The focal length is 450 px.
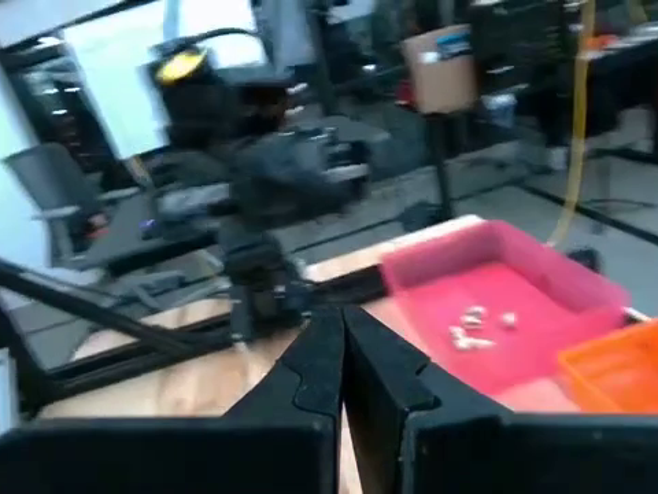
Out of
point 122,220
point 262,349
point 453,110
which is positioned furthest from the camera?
point 453,110

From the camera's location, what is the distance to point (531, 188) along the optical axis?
3012mm

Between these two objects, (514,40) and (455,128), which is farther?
(455,128)

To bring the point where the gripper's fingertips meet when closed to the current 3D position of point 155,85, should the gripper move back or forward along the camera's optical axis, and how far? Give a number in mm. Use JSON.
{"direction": "forward", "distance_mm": 244}

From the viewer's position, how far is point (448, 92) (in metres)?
2.22

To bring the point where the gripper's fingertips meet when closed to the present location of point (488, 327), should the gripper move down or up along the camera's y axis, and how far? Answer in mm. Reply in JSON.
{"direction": "down", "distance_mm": 78}

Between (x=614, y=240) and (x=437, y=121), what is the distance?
105.9 cm

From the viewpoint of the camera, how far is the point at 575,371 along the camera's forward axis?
0.40 m

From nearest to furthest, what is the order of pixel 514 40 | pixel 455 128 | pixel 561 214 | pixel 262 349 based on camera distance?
1. pixel 262 349
2. pixel 514 40
3. pixel 561 214
4. pixel 455 128

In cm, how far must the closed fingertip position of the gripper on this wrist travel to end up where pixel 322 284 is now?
61.0

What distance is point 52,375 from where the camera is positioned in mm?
656

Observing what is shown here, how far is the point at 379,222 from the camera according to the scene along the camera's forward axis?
10.121 feet

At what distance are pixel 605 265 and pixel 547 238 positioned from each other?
1.216ft

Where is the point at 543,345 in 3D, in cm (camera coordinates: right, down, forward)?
(20.6, 9.5, 44.0)

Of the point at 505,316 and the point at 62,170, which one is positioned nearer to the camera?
the point at 505,316

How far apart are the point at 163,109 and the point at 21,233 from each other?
128.14 inches

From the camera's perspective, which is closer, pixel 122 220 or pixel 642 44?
pixel 122 220

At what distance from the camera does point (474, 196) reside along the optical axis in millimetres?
3151

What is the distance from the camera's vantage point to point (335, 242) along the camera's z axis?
2.98 meters

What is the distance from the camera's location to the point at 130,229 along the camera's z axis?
112.5cm

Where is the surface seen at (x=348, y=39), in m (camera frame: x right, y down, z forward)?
(0.146, -1.585, 3.393)

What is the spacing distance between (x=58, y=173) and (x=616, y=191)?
3.33 m

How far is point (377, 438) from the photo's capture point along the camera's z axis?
7.2cm

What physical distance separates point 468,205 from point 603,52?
1.12 metres

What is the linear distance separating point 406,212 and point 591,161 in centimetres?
136.9

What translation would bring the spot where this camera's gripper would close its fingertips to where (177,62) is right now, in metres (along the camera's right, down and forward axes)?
(-0.124, -0.164, 0.233)

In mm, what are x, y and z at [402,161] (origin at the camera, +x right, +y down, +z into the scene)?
(605, -716, 3755)
